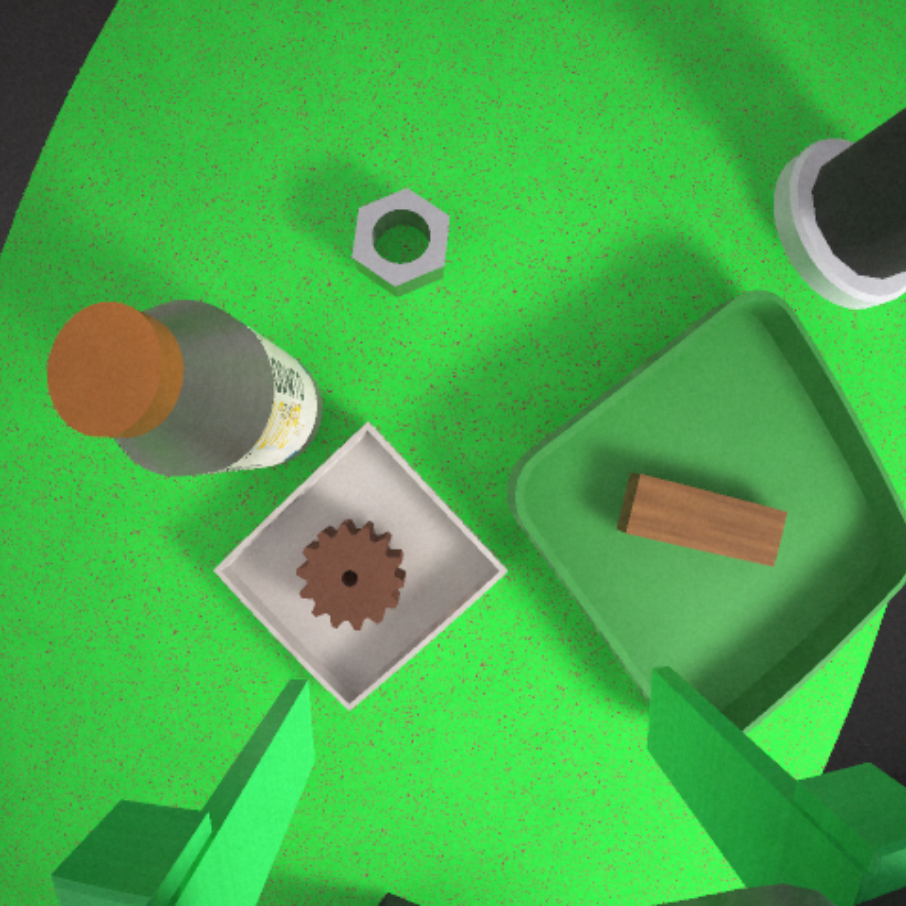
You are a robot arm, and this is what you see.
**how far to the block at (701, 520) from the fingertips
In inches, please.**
~6.1 in

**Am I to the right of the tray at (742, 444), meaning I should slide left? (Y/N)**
N

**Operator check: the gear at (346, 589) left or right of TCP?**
left

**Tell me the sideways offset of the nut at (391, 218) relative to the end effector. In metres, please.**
left 0.032 m

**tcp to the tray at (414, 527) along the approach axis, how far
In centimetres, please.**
~12.2 cm

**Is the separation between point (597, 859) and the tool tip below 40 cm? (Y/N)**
Y

